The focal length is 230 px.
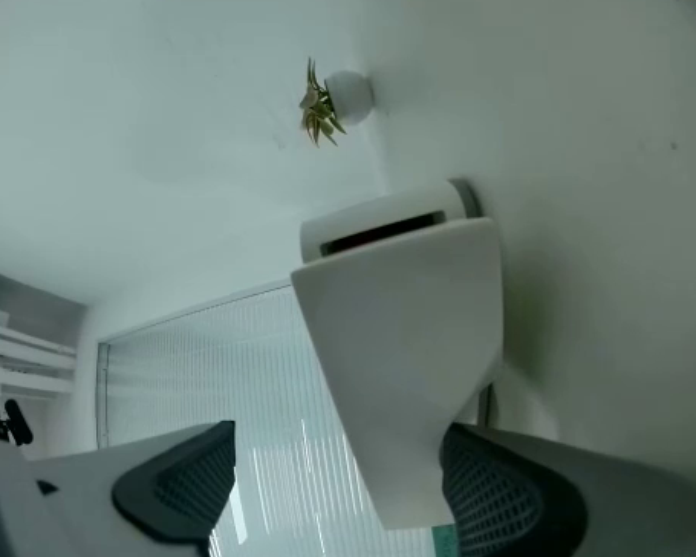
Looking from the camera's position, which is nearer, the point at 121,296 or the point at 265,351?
the point at 265,351

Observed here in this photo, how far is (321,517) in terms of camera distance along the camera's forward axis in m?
0.464

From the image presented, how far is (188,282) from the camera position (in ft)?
2.855

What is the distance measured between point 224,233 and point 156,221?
27.1cm

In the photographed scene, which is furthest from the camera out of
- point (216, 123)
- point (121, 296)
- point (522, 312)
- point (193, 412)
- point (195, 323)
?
point (121, 296)

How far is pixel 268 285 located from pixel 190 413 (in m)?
0.585

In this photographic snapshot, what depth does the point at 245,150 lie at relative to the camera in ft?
2.042

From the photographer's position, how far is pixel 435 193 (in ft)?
0.323

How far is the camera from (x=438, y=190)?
99mm

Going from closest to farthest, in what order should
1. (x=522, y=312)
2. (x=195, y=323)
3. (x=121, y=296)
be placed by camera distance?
(x=522, y=312) < (x=195, y=323) < (x=121, y=296)

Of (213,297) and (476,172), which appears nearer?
(476,172)

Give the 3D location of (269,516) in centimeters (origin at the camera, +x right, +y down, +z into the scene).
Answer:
(-24.2, 75.2, 47.8)

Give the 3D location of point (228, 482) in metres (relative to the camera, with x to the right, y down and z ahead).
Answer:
(-0.045, 0.077, 0.060)

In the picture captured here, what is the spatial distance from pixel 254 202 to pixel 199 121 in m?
0.338

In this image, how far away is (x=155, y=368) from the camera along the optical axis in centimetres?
76.7

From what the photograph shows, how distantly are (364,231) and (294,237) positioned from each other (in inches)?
30.98

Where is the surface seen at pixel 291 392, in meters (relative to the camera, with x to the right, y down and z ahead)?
(-0.175, 0.352, 0.646)

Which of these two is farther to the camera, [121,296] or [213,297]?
[121,296]

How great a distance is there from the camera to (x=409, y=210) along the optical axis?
9.8cm

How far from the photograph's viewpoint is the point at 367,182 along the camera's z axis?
32.70 inches

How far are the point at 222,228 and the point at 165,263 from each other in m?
0.391

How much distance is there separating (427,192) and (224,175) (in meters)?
0.770

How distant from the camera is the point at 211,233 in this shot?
0.869m
